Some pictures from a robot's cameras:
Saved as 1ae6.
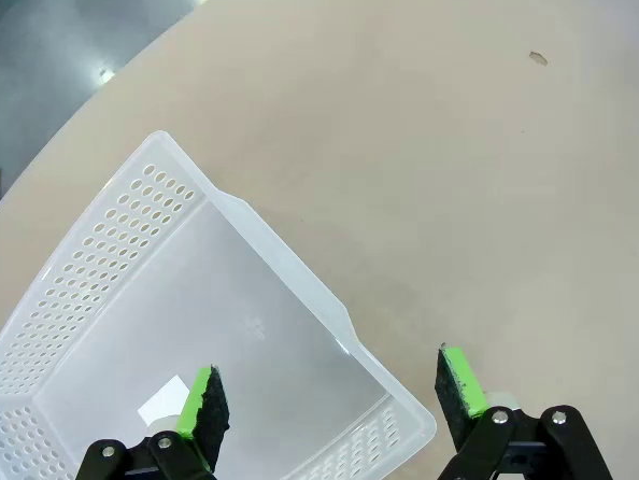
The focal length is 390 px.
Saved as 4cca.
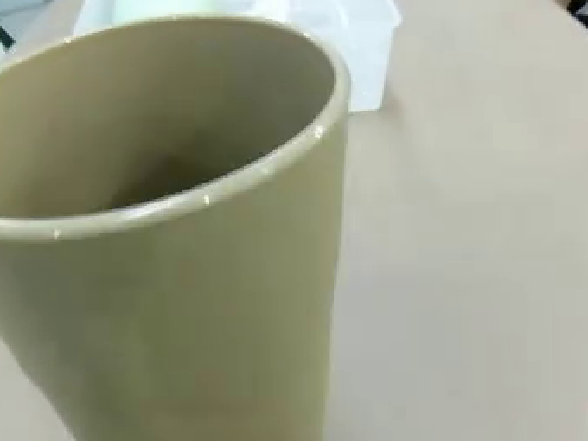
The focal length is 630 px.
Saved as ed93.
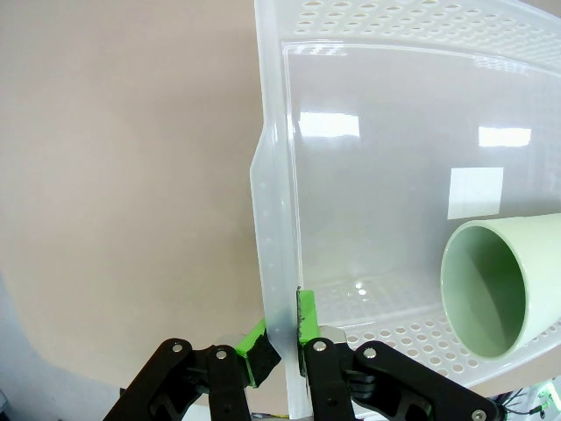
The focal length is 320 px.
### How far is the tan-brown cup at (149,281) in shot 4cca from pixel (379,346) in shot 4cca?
Approx. 8 inches

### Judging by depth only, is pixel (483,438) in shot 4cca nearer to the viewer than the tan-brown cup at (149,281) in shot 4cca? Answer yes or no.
No

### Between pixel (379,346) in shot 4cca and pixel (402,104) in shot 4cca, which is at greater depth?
Pixel (402,104) in shot 4cca

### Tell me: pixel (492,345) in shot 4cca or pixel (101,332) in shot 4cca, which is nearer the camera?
Pixel (101,332) in shot 4cca

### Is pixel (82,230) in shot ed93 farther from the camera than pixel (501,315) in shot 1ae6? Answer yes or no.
Yes

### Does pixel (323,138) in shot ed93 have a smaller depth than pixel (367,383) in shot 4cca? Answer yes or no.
Yes

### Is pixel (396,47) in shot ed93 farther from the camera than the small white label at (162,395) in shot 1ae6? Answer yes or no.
No

